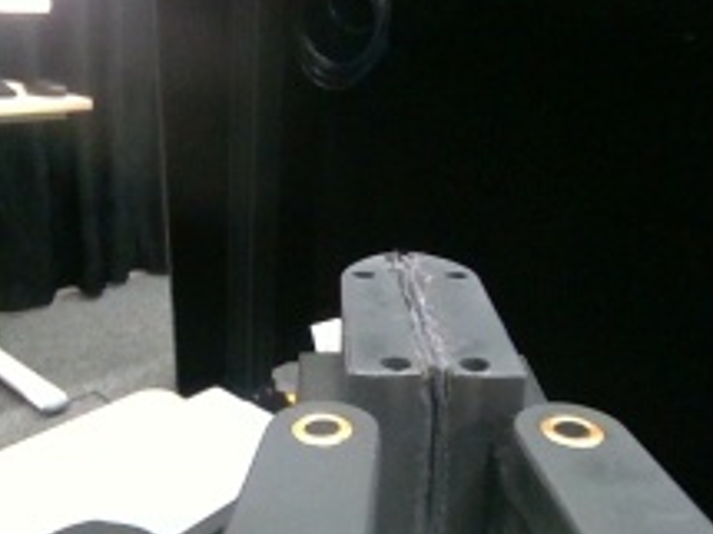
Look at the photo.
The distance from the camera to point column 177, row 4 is 4 feet.
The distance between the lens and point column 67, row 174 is 7 feet.
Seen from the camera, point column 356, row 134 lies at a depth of 5 feet.
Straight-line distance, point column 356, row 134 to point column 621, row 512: 5 feet.
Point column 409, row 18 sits 4 feet from the camera.
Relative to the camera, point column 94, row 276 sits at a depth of 7 feet.
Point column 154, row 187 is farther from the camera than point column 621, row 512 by 7 feet.
